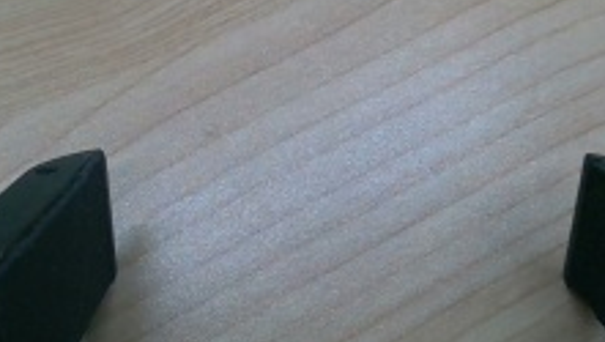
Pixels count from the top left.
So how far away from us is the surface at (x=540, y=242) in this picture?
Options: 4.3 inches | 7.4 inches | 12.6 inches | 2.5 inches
4.3 inches

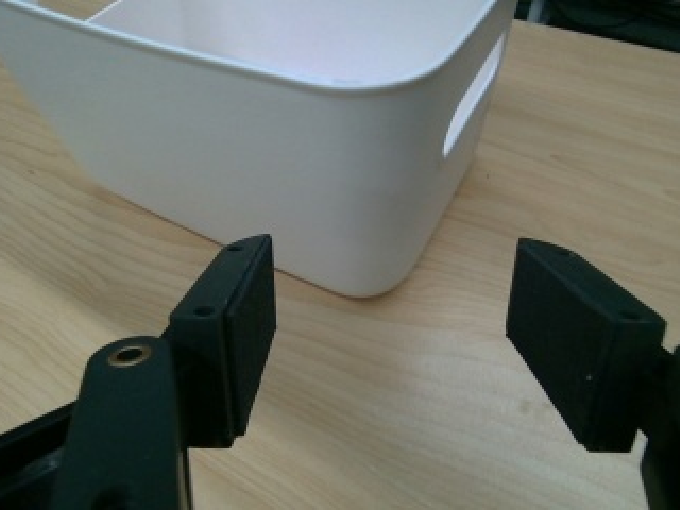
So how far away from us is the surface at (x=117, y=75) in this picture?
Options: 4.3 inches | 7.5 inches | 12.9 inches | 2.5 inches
7.5 inches

